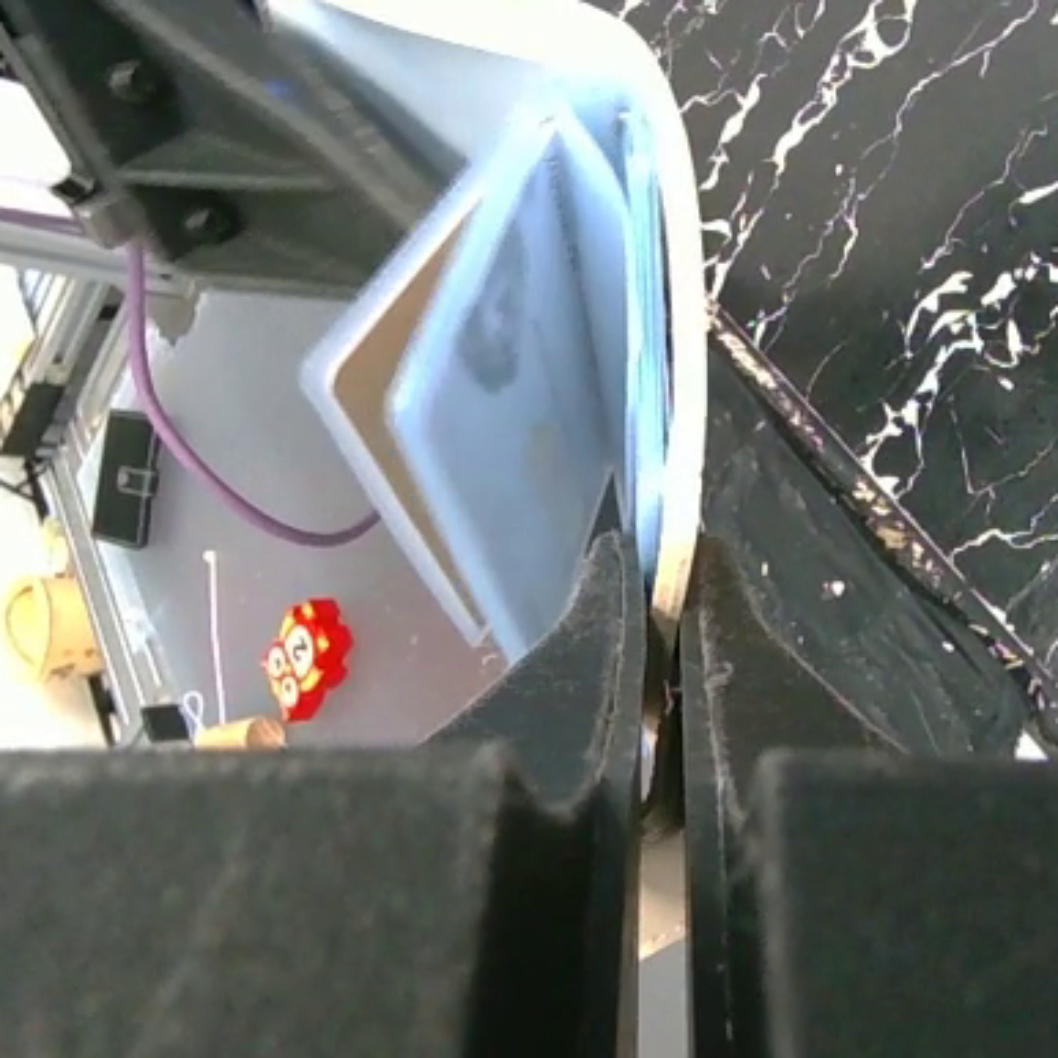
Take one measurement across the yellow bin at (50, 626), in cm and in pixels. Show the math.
Actual span ≈ 21.8 cm
Edges: (35, 580), (61, 675)
Span in pixels = sqrt((61 - 35)^2 + (675 - 580)^2) = 98 px
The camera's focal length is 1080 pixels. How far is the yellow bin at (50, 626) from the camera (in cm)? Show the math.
Distance = focal length * actual span / span in pixels = 1080 * 21.8 / 98 = 240.2 cm
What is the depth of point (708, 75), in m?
0.509
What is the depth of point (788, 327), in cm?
46.6
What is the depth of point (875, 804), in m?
0.033
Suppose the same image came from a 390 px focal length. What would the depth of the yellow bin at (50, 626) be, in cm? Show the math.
Distance = focal length * actual span / span in pixels = 390 * 21.8 / 98 = 86.8 cm
